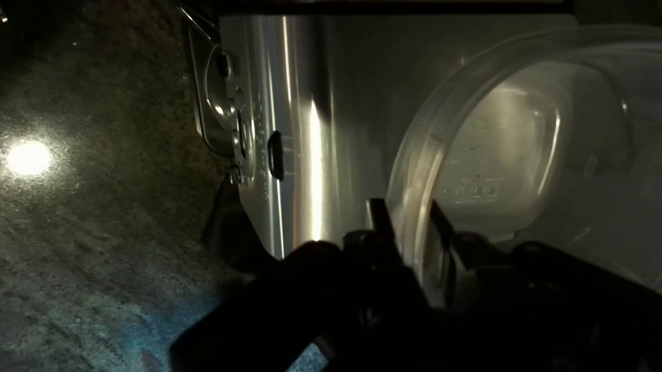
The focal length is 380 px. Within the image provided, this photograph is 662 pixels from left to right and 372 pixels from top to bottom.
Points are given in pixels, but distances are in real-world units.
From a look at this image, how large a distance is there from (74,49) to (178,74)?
0.367 feet

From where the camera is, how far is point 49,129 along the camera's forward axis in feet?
1.480

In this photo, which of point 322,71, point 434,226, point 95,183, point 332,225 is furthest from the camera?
point 95,183

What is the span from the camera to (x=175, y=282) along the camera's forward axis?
590mm

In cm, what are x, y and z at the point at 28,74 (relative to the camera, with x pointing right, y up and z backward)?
(-34.0, 12.6, -42.4)

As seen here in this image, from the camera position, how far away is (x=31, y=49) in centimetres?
41.8

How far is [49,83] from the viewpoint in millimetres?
436

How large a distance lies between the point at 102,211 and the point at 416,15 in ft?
1.577

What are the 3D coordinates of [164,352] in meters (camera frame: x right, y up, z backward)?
(-0.278, -0.273, -0.627)

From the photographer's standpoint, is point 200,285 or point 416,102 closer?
point 416,102

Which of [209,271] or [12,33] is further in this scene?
[209,271]

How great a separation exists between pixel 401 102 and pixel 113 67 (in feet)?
1.298

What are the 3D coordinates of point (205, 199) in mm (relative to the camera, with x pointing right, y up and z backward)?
(-189, -18, -563)

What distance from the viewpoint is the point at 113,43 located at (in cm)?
44.8

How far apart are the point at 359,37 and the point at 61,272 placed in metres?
0.529

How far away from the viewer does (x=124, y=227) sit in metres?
0.529

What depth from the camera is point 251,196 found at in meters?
0.293

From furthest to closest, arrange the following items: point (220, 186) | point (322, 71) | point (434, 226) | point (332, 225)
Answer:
point (220, 186)
point (332, 225)
point (322, 71)
point (434, 226)

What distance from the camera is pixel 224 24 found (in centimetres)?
27.1

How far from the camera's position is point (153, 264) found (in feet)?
1.855

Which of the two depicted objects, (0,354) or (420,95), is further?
(0,354)

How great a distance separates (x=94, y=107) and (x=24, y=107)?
6.8cm
